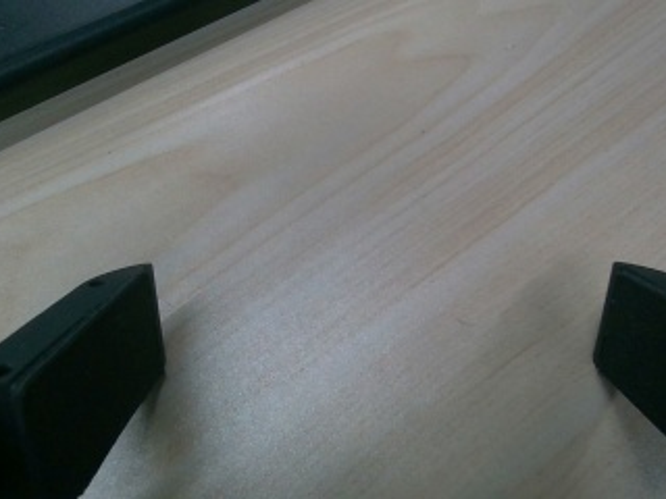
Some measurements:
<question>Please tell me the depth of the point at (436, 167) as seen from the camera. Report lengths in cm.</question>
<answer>roughly 15.9 cm</answer>
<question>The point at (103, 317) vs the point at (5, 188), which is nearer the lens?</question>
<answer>the point at (103, 317)</answer>
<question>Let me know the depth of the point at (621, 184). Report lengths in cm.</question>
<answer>roughly 15.5 cm</answer>
